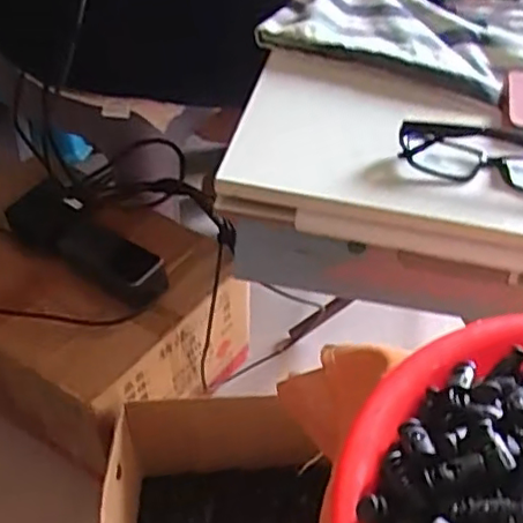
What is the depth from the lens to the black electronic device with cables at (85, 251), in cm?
83.1
